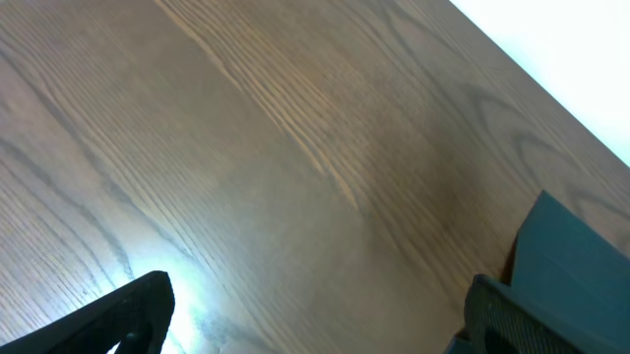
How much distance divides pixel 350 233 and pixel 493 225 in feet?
0.65

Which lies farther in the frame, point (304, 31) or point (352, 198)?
point (304, 31)

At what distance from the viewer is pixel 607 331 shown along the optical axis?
16.26 inches

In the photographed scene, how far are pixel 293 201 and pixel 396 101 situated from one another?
0.669 feet

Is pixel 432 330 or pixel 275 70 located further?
pixel 275 70

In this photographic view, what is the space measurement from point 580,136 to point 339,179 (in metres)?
0.38

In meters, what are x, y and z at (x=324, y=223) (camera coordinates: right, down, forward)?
(0.009, 0.058, 0.400)

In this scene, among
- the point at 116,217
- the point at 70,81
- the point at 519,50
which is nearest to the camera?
the point at 116,217

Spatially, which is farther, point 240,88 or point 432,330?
point 240,88

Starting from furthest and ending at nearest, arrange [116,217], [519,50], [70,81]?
[519,50]
[70,81]
[116,217]

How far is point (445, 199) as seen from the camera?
429mm

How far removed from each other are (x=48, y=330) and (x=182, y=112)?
38.7cm

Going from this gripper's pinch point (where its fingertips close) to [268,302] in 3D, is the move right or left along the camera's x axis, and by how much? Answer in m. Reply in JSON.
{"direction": "left", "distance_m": 0.056}

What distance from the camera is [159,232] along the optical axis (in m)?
0.37

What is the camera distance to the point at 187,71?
0.42 m

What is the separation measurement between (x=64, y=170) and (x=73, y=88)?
0.349ft

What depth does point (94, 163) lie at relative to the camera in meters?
0.38

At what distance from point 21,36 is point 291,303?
479mm

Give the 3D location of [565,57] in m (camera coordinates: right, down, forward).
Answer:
(0.354, -0.171, 0.451)

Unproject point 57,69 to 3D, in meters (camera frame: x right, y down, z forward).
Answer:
(-0.330, -0.138, 0.402)

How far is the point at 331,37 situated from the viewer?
0.46 m

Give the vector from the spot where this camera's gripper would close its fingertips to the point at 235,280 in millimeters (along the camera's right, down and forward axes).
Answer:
(-94, 87, 276)

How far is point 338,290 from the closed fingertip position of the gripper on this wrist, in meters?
0.31

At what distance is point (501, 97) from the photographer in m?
0.48

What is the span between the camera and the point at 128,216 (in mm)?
372

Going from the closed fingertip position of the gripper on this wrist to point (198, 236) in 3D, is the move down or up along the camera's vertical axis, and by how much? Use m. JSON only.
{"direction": "down", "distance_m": 0.036}

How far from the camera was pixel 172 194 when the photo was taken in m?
0.39
